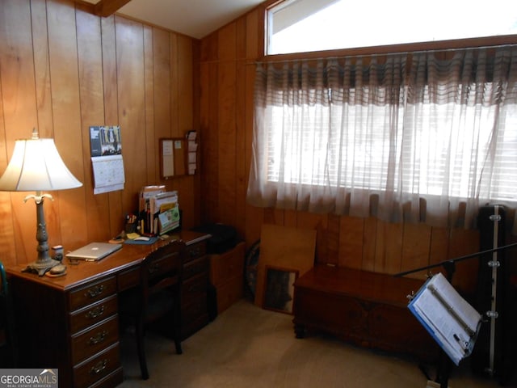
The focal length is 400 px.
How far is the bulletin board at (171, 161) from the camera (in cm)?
346.5
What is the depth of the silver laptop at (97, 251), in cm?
255.1
